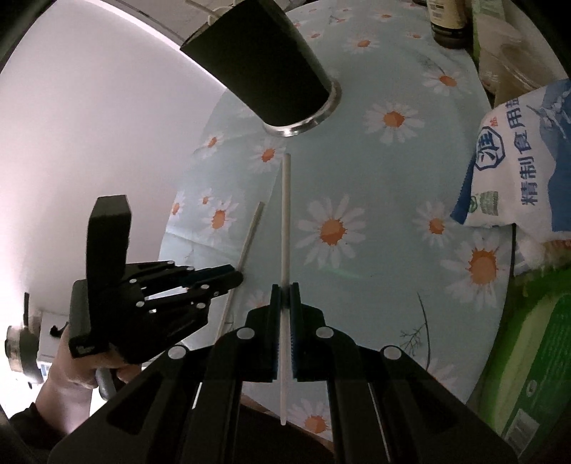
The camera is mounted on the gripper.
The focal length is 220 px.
Q: How far away does the spot at (402, 337) sit from the point where this was shot?
A: 13.6 centimeters
Q: Roughly how far is the spot at (176, 133) from the black cup at pixel (264, 67) in the actual scene?
A: 146.9 centimeters
Q: If you measured straight from the spot at (176, 357) to the beige chopstick at pixel (251, 232) with a ruler, what would you get?
A: 18.4 centimeters
Q: Checking: how far is the spot at (354, 337) from the spot at (422, 252)?
A: 8.5 centimeters
Q: Find the distance between the spot at (187, 192) and the spot at (182, 167).
A: 127.4 centimeters
Q: Depth estimate for the black cup at pixel (264, 67), please.
A: 16.0 centimeters
